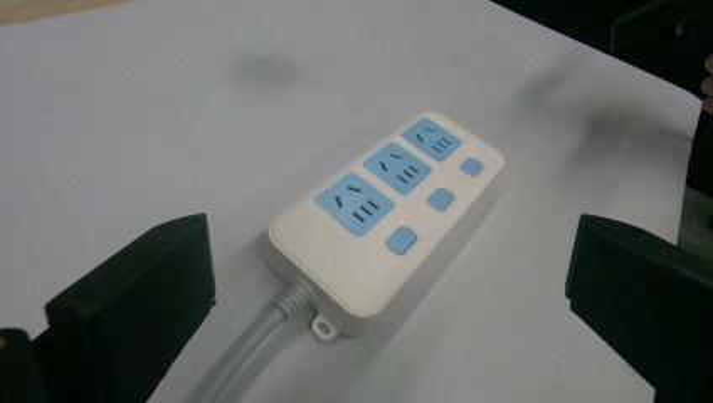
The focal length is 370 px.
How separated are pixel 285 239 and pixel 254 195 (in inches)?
2.39

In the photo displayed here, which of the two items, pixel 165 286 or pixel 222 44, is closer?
pixel 165 286

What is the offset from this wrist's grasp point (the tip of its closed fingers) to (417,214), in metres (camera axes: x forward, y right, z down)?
(0.094, 0.025, 0.000)

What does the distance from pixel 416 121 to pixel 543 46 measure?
30.6 centimetres

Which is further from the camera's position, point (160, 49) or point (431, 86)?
point (431, 86)

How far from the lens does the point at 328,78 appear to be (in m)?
0.327

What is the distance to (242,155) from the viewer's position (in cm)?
25.1

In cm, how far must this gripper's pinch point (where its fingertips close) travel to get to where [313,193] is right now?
9.8

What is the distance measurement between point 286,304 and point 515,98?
12.32 inches

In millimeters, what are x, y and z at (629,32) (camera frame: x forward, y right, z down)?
(294, 222, -137)

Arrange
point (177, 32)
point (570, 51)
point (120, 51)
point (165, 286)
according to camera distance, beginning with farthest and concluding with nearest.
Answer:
point (570, 51), point (177, 32), point (120, 51), point (165, 286)

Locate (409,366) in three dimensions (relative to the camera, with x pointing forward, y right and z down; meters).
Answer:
(0.183, 0.026, 0.083)

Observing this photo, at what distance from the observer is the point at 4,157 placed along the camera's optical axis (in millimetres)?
215

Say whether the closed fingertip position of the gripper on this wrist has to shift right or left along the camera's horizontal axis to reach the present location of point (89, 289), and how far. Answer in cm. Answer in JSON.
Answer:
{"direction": "left", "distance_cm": 5.2}

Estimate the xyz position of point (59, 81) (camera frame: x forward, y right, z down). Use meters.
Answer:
(0.262, -0.215, -0.087)

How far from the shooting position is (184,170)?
233 mm

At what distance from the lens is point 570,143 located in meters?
0.333

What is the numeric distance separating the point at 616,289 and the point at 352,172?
16.0cm

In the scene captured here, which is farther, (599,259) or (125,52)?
(125,52)

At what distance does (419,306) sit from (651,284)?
0.146m

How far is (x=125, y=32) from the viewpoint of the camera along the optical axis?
312 mm

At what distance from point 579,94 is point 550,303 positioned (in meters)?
0.278

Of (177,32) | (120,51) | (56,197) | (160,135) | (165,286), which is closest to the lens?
(165,286)

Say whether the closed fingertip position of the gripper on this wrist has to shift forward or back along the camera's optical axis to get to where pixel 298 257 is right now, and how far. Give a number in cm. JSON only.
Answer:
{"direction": "forward", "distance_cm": 6.4}

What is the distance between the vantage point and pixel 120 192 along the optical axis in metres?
0.215

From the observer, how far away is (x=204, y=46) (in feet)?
1.055

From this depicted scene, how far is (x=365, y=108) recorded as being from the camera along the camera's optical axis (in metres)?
0.310
